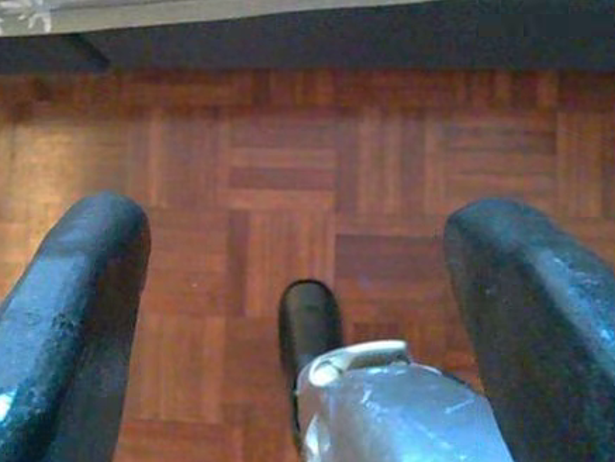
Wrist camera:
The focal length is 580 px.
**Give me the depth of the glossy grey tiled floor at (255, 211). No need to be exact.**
No glossy grey tiled floor visible.

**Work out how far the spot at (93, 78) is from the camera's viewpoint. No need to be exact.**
~0.66 m.

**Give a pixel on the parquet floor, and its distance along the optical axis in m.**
(227, 168), 0.67 m

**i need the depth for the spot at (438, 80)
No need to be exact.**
~0.67 m.

